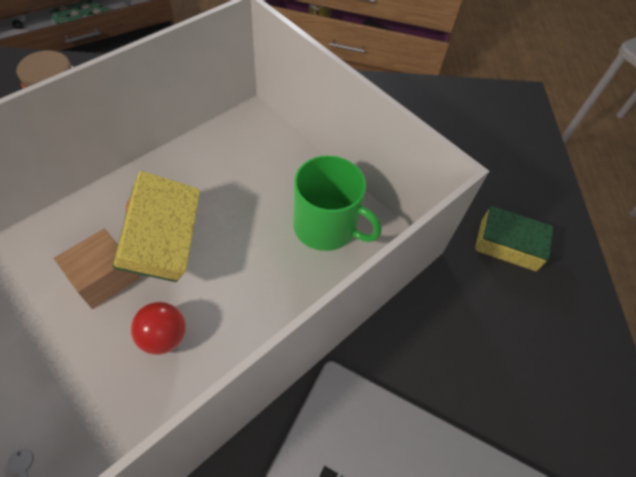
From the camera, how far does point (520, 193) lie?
701 millimetres

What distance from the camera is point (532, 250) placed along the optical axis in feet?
1.986

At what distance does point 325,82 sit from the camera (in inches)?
24.08

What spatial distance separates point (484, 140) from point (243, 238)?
1.364ft

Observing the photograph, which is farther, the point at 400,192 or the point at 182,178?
the point at 182,178

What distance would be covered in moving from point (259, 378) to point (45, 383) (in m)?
0.266

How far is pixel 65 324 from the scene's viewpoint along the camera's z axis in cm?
54.9

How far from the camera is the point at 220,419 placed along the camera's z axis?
16.44 inches

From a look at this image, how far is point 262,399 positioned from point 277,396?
0.134 ft

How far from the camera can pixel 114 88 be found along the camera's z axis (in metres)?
0.583

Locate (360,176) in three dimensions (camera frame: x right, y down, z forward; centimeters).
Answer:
(5.2, -7.7, 58.3)

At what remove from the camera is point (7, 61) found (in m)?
0.782

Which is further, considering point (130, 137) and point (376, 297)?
point (130, 137)

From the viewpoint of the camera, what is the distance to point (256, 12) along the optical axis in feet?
2.101

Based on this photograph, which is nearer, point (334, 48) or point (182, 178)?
point (182, 178)

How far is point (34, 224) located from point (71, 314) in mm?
148

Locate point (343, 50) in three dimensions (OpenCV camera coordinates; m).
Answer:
(0.098, -0.719, 1.808)
